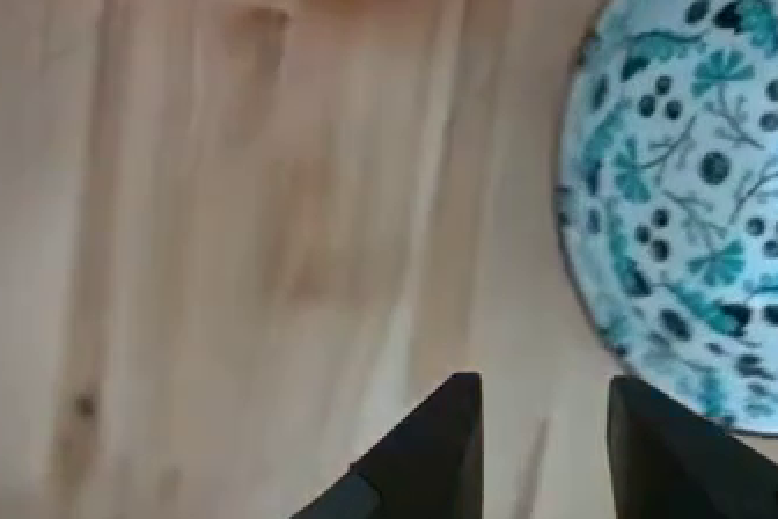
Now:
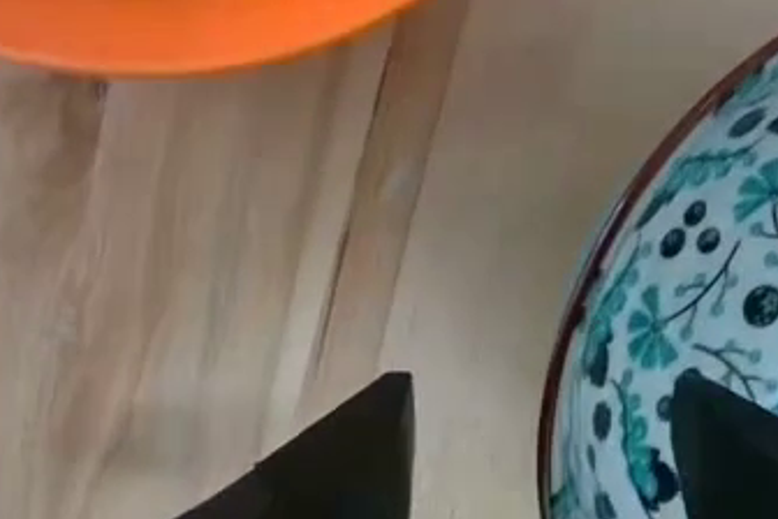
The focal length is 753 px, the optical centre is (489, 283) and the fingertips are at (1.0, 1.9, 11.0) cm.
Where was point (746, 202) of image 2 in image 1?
[700, 83]
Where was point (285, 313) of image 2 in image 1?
[413, 178]
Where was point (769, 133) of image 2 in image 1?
[714, 25]
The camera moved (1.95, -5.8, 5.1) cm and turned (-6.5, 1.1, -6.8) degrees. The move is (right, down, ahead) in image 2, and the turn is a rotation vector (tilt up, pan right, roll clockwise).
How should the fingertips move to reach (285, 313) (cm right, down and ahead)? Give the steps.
In image 1: (413, 178)
Lens distortion: small
Corrected for the turn = (413, 178) rotated by (6.5, -1.1, 6.8) degrees = (415, 80)
Parallax in y = 80 − 313 = -233 px
Pixels from centre = 80 − 283 = -203 px
Depth = (focal length × move down − pixels from centre × move ahead) ÷ parallax = (753 × (-5.8) − (-203) × 5.1) ÷ (-233) = (-4367.4 − (-1035.3)) ÷ (-233) = -3332.1 ÷ (-233) = 14.3 cm
Right of the camera = (x − centre x) × depth ÷ focal length = (285 − 489) × 14.3 ÷ 753 = -3.9 cm
Down from the camera = (y − centre y) × depth ÷ focal length = (313 − 283) × 14.3 ÷ 753 = 0.6 cm
Offset = (right, down, depth) − fingertips = (-3.9, 0.6, 14.3) − (1.0, 1.9, 11.0) = (-4.9, -1.3, 3.3) cm
Between the fingers? no
